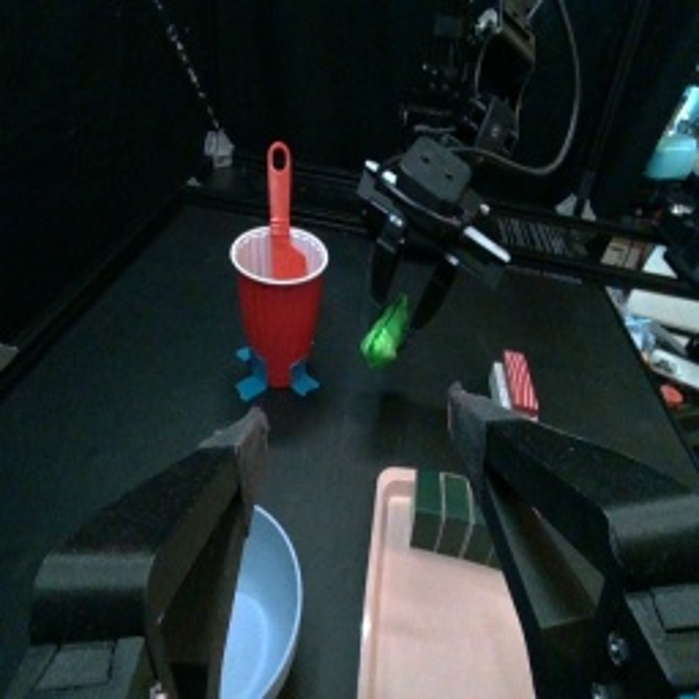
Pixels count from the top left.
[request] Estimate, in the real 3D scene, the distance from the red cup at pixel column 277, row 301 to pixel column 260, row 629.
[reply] 0.222 m
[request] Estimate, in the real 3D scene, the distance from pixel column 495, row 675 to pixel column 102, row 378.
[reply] 0.451 m
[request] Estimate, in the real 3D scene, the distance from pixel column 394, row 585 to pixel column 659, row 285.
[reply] 0.671 m
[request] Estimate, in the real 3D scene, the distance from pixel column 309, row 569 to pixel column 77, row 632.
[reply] 0.311 m
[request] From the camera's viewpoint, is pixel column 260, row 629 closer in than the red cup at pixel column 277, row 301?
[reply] yes
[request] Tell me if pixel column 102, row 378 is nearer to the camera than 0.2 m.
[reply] no
